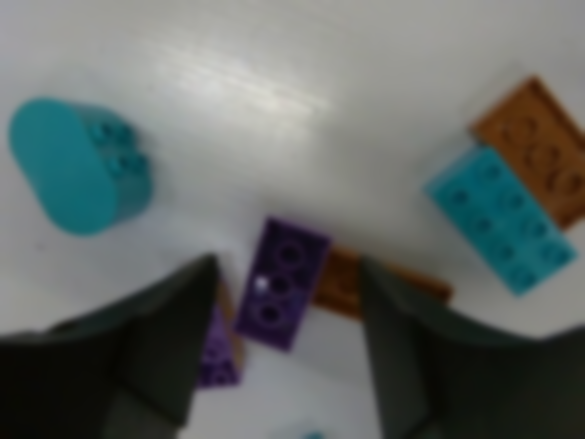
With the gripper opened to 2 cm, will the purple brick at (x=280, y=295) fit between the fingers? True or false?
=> False
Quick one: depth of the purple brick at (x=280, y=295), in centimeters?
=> 16.9
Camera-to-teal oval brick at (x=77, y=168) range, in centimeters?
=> 15.6
